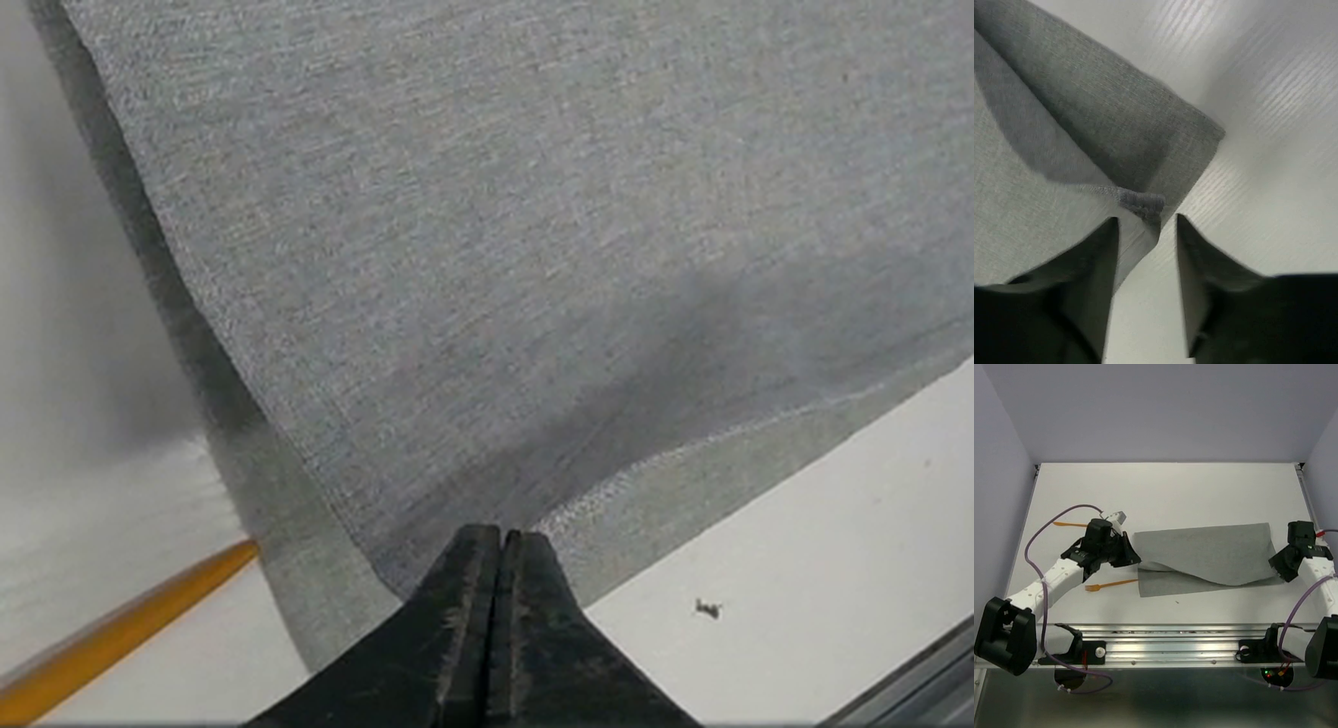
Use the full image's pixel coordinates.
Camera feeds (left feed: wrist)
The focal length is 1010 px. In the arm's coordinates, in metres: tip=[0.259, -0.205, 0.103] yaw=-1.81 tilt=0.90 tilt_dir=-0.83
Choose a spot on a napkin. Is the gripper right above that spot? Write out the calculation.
Napkin: at (742, 191)
Where the gripper would land: (295, 455)
Gap right in the image ≈ 0.137 m
Gap up in the image ≈ 0.059 m
Image right, in the arm's axes = (cos(yaw), sin(yaw)) = (cos(-1.81), sin(-1.81)) = (-0.237, -0.972)
Image up, in the arm's axes = (-sin(yaw), cos(yaw)) = (0.972, -0.237)
Move = gap right · image right + gap up · image up = 0.137 · (-0.237, -0.972) + 0.059 · (0.972, -0.237) = (0.025, -0.147) m
Target = tip + move = (0.259, -0.205) + (0.025, -0.147) = (0.284, -0.352) m
Distance to move = √(0.025² + (-0.147)²) = 0.149 m
Lined up (within 0.02 m)? 0.149 ≥ 0.02, so no
